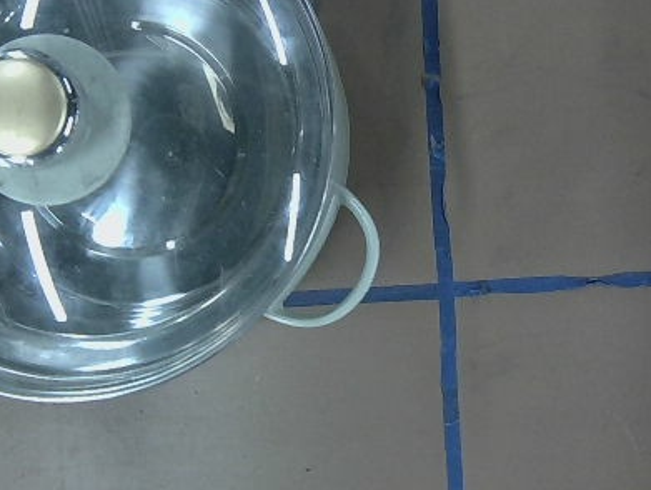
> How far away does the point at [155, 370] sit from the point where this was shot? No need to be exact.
I'd say 348 mm.
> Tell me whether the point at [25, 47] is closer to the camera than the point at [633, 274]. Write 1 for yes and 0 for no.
1
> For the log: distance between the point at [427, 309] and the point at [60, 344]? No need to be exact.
Just about 222 mm.
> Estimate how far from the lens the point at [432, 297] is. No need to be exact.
It's about 484 mm away.
